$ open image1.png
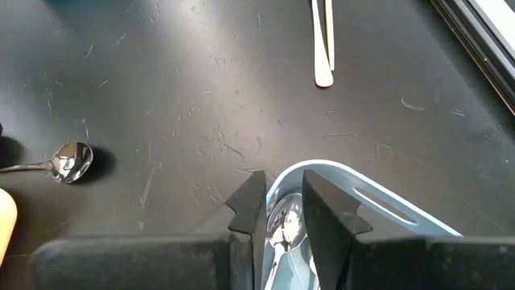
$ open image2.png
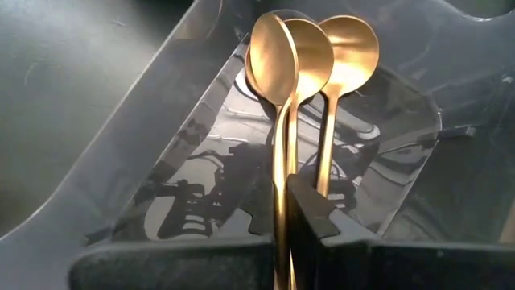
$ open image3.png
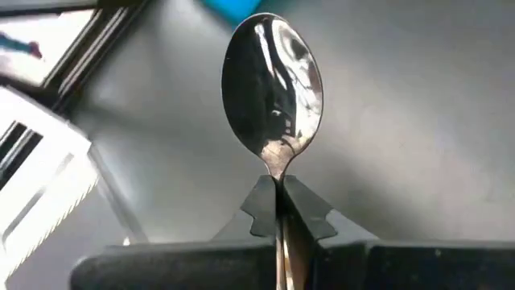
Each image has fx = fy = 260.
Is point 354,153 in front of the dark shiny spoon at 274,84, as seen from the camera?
No.
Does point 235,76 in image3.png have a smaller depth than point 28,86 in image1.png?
Yes.
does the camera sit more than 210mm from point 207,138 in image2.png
No.
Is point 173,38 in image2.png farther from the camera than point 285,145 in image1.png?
No.
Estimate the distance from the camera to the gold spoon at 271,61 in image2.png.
130mm.
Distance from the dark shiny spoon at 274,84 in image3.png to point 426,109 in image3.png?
214mm.
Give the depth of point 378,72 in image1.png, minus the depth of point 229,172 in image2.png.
123mm.
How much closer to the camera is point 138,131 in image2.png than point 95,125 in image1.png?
109mm.
